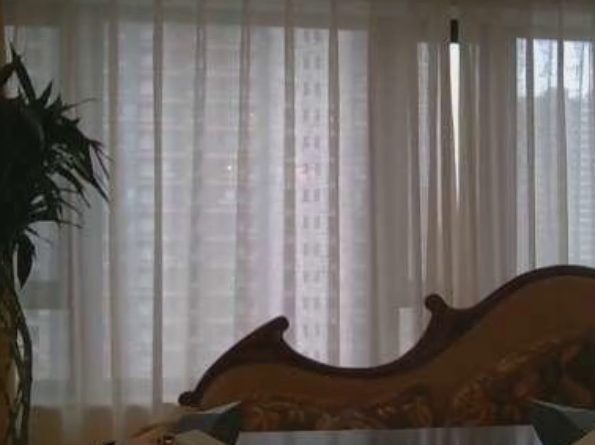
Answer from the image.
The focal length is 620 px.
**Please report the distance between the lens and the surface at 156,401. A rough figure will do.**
273 centimetres

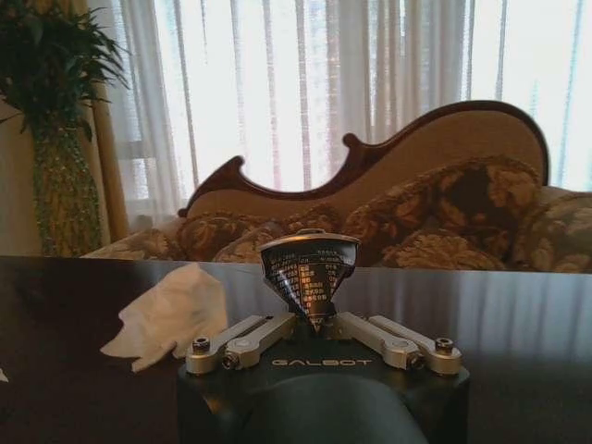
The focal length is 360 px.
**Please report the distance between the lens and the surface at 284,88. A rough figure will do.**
225 centimetres

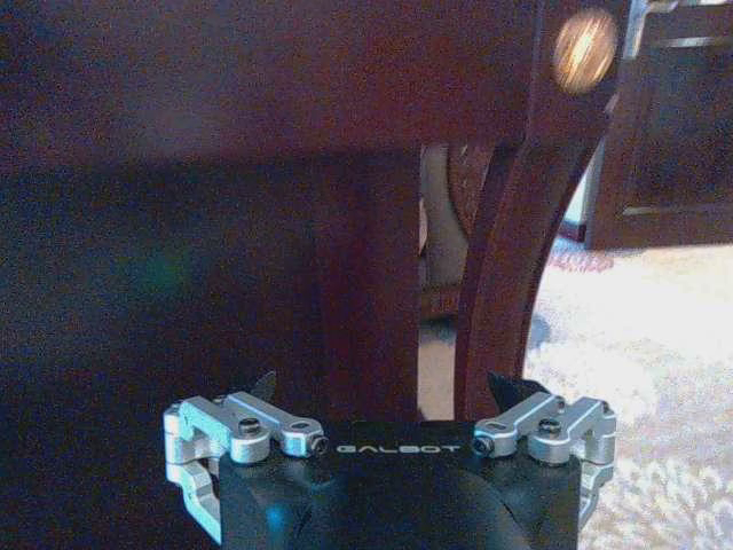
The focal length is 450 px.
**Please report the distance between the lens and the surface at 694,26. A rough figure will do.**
161 centimetres

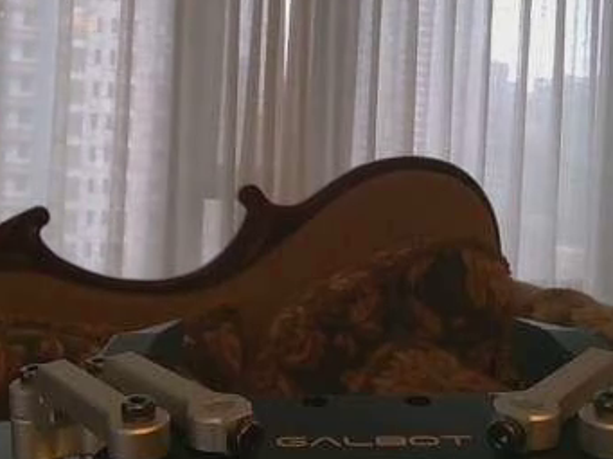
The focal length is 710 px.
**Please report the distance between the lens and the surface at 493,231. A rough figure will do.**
221 centimetres

